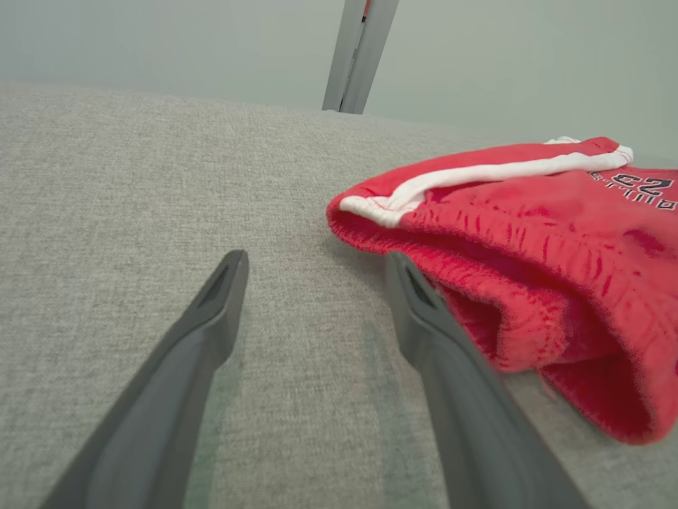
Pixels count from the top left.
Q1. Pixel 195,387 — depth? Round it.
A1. ~7 cm

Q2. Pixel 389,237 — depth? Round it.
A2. ~13 cm

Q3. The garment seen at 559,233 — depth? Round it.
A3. ~11 cm

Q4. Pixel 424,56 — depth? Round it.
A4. ~54 cm

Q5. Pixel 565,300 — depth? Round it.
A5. ~10 cm

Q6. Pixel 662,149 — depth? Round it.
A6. ~87 cm

